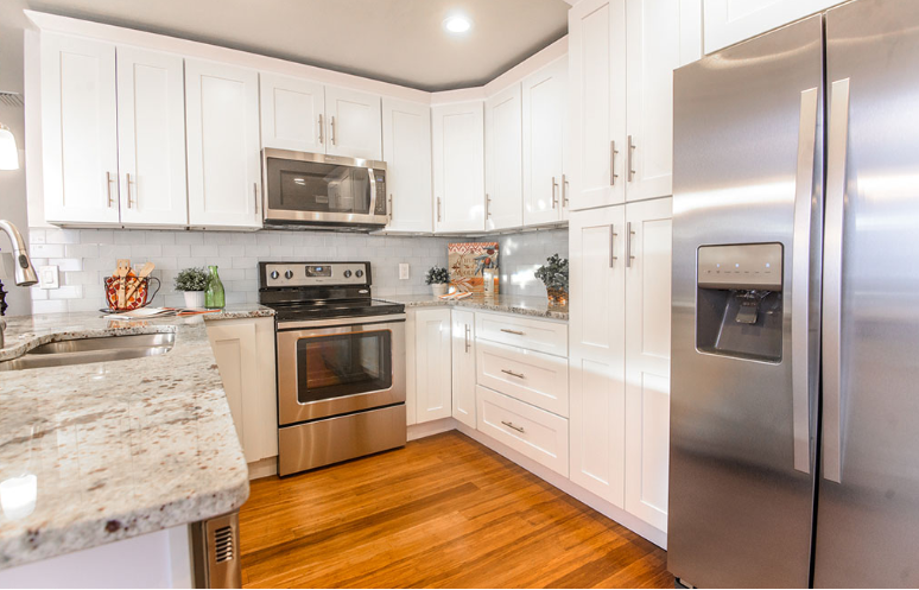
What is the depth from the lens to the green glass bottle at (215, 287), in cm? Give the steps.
Edge pixels: (213, 265), (215, 309)
Physical size across the view: about 25.4 cm
Size in pixels = sqrt((215 - 213)^2 + (309 - 265)^2) = 44 px
Focal length: about 450 px
Depth = focal length * physical size / size in pixels = 450 * 25.4 / 44 = 259.8 cm
